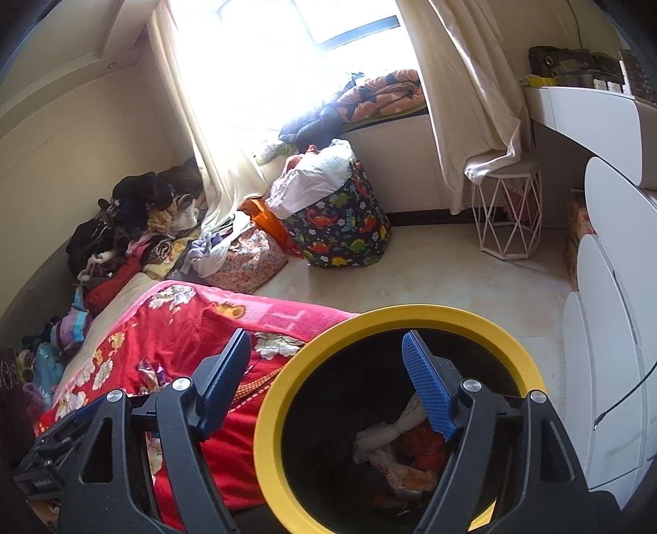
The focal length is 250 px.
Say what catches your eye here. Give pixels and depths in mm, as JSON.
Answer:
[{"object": "white twisted wad", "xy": [407, 420], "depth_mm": 289}]

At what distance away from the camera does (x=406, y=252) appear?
1.268 meters

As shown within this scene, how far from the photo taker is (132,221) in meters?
1.358

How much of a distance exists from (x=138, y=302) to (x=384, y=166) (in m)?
1.350

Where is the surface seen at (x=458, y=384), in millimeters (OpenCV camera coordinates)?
(47, 41, 74)

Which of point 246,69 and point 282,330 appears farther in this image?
point 246,69

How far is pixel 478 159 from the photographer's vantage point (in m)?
0.825

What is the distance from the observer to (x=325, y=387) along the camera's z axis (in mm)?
262

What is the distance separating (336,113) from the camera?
1.201 meters

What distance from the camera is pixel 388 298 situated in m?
1.063

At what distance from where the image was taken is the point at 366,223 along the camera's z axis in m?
1.201

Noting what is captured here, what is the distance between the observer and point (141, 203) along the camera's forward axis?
4.590ft

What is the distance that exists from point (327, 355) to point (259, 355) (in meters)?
0.119

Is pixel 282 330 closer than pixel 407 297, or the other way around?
pixel 282 330

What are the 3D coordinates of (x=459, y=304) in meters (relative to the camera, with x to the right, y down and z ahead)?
(0.508, 0.134, 0.870)

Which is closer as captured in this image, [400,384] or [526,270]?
[400,384]

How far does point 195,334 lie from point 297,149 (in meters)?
1.389

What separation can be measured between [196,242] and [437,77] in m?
1.610
